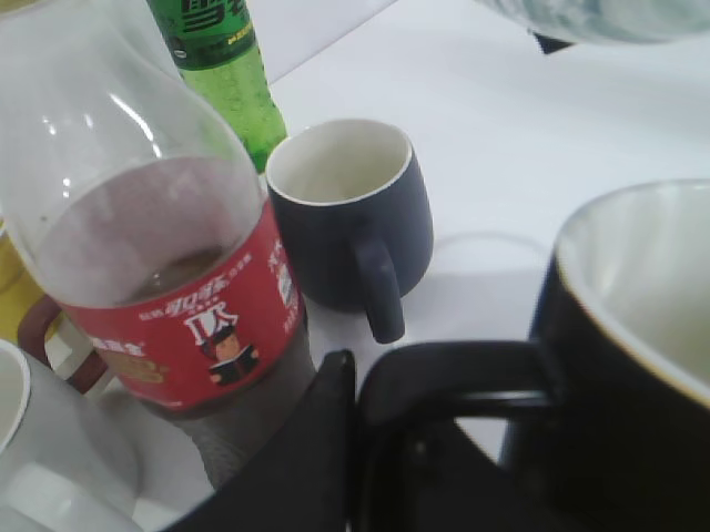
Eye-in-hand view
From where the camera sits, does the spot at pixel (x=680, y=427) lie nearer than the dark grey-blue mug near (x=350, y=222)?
yes
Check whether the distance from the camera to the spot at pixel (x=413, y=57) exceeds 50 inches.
no
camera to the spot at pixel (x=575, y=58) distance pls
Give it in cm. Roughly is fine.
The spot at pixel (x=575, y=58) sits about 48 centimetres away.
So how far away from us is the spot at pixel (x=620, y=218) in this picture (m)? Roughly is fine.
I'd say 0.11 metres.
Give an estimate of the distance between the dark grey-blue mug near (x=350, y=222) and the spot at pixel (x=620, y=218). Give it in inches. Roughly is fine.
It comes to 7 inches.
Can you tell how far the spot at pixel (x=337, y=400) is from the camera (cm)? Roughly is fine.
Roughly 9 centimetres.
